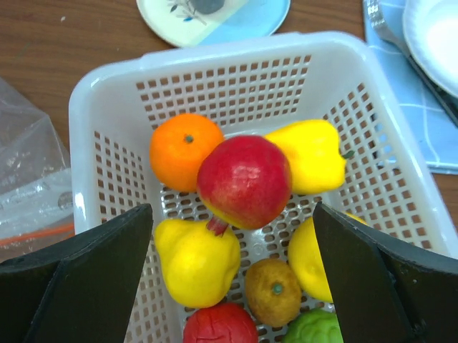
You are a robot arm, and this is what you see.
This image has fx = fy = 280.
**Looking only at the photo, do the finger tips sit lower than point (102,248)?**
No.

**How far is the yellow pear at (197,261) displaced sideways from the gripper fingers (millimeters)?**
It comes to 28mm to the left.

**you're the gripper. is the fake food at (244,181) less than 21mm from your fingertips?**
no

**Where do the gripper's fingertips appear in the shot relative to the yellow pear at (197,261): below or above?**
In the shot, the gripper's fingertips are above the yellow pear at (197,261).

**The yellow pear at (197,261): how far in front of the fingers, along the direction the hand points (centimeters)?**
Approx. 0.6cm.

